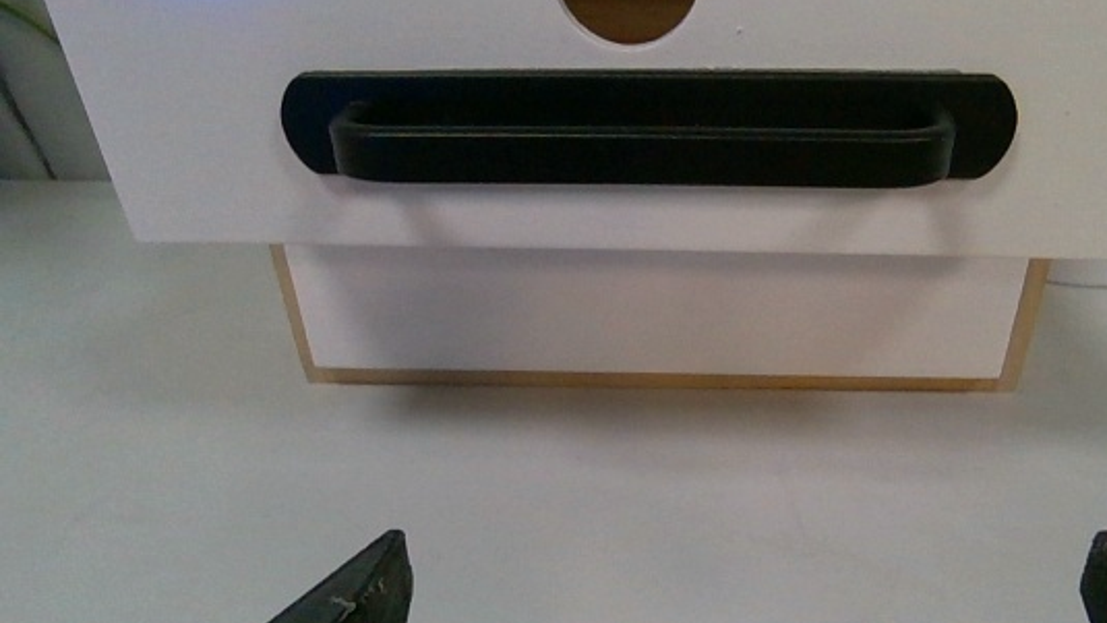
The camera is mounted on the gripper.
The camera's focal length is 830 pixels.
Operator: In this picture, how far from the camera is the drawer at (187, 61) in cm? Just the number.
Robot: 23.0
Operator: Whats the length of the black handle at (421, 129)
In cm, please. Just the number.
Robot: 20.5
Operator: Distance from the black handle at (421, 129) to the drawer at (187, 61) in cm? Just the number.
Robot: 8.0
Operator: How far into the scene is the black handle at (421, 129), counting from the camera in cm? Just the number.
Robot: 20.9
